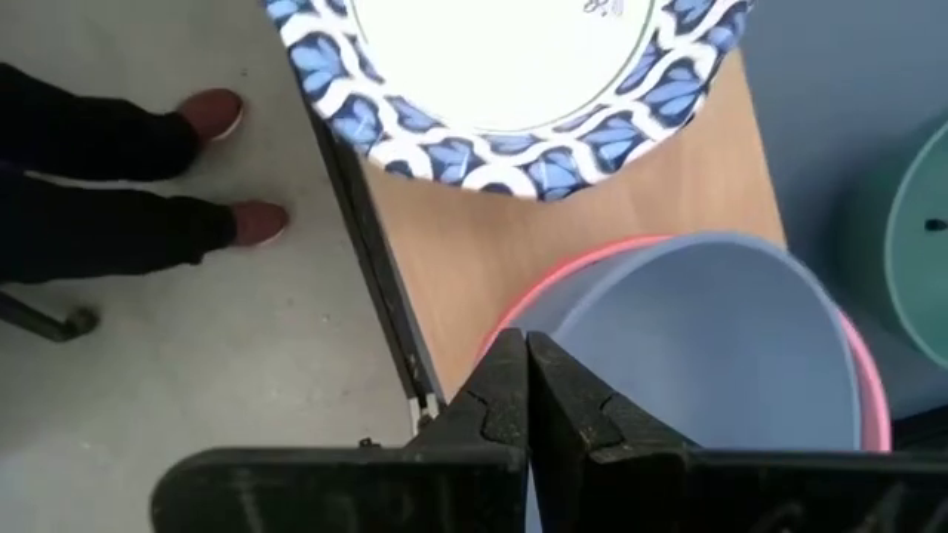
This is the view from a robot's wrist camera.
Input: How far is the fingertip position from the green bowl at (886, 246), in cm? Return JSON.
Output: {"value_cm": 22.1}
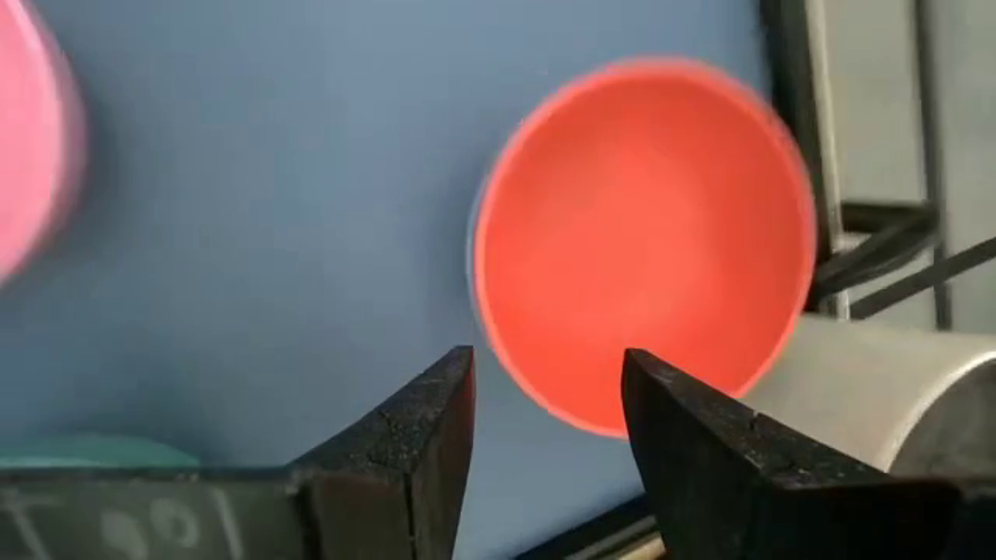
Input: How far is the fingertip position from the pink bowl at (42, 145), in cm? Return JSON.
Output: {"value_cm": 17.6}
